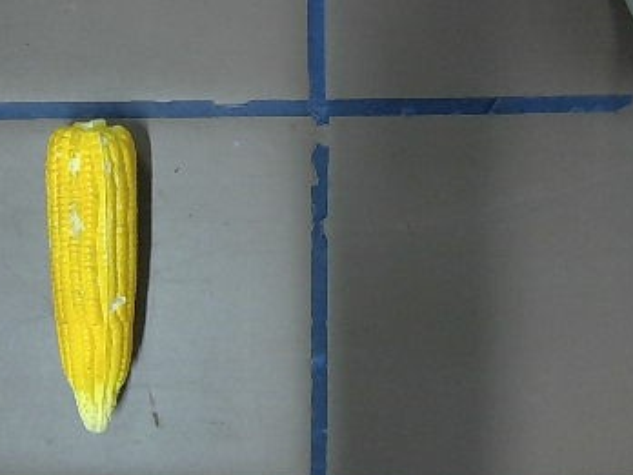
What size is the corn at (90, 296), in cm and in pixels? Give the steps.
Physical size ~ 18.2 cm
Endpoints: (90, 122), (90, 430)
Size in the image = 430 - 122 = 308 px
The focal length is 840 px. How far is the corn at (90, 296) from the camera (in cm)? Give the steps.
Depth = focal length * physical size / size in the image = 840 * 18.2 / 308 = 49.6 cm
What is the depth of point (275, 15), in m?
0.49
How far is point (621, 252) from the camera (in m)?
0.51
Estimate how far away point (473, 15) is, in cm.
48.9
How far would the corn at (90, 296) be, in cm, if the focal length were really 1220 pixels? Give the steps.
Depth = focal length * physical size / size in the image = 1220 * 18.2 / 308 = 72.1 cm
